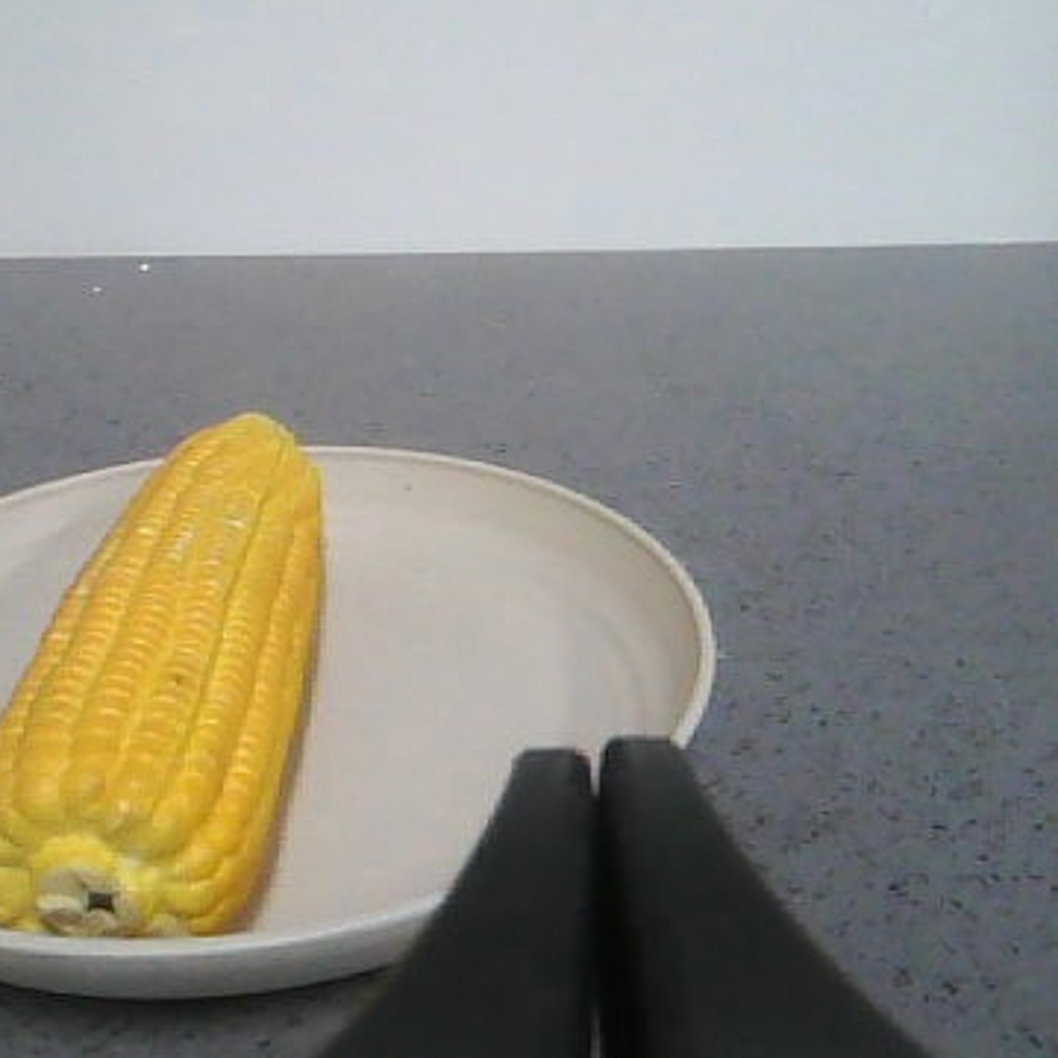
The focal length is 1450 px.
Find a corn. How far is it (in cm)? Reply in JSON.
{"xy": [124, 803], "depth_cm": 22.8}
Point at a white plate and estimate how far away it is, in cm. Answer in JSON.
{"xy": [501, 618], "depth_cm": 36.2}
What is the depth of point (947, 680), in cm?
35.2
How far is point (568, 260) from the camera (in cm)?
69.2
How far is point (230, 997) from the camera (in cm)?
25.1
